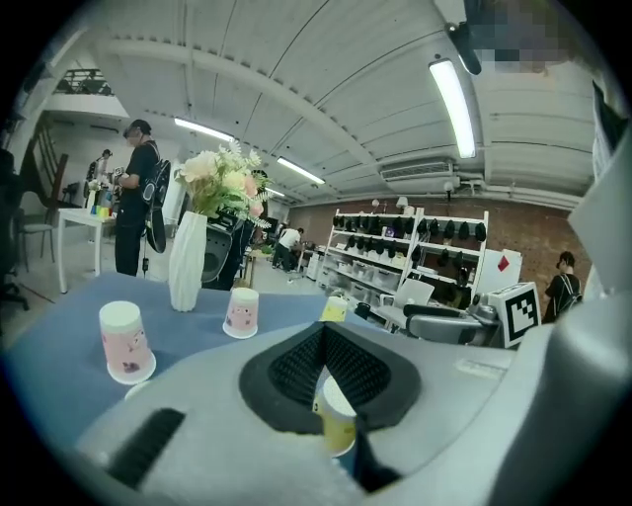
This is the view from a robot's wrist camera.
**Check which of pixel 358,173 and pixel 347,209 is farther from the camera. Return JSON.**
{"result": "pixel 347,209"}

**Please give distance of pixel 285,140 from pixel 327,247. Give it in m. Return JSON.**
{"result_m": 2.56}

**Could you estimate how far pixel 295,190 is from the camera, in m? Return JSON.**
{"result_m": 5.32}

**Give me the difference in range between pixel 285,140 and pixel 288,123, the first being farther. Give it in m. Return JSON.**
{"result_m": 0.55}

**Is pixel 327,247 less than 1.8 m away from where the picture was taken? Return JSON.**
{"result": false}

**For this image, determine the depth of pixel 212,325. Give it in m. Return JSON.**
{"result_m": 0.25}

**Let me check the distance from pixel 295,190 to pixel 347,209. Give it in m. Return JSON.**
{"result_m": 2.26}

